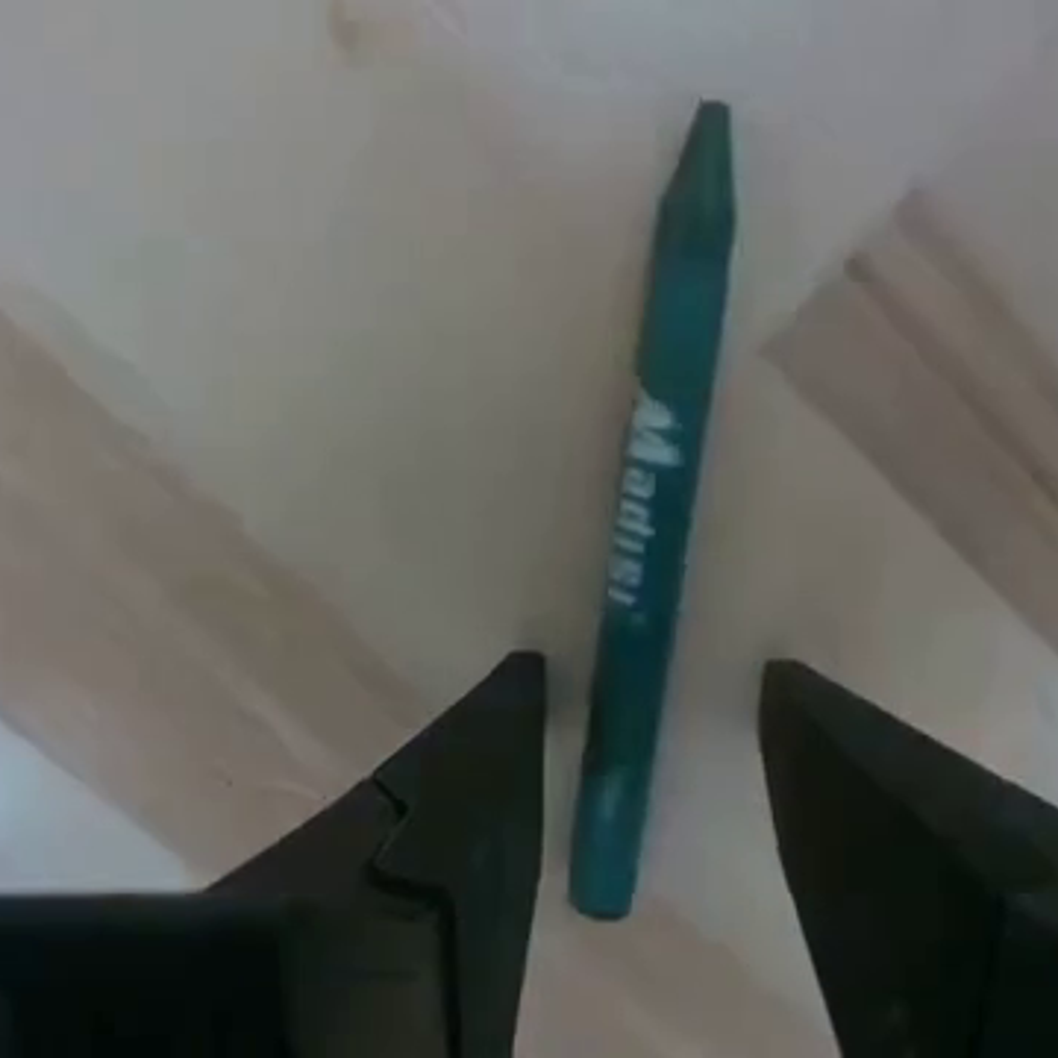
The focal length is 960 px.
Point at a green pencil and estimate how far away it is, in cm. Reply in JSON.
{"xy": [645, 530], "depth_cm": 9.8}
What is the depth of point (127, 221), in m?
0.093
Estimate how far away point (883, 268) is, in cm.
9.5
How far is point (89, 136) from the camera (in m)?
0.091
